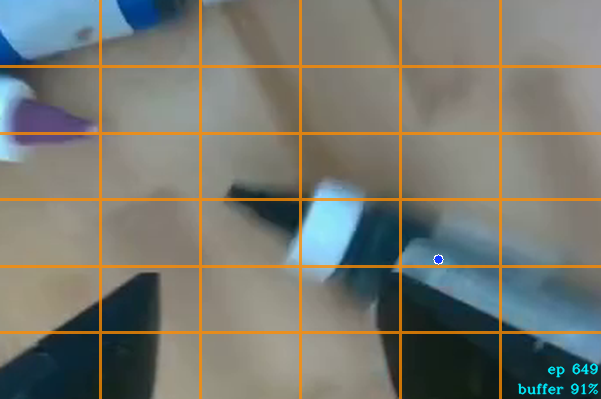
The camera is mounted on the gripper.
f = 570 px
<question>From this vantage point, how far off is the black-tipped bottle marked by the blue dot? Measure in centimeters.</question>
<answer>18.7 centimeters</answer>
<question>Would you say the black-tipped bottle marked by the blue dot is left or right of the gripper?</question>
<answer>right</answer>
